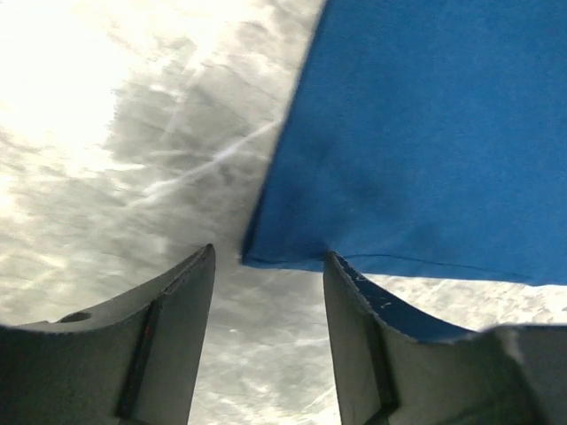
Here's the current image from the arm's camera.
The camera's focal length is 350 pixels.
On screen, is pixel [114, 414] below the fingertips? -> Yes
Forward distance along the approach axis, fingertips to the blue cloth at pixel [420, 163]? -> About 3.8 centimetres
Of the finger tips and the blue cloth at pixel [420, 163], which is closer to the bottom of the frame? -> The finger tips
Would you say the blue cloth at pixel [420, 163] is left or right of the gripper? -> Right
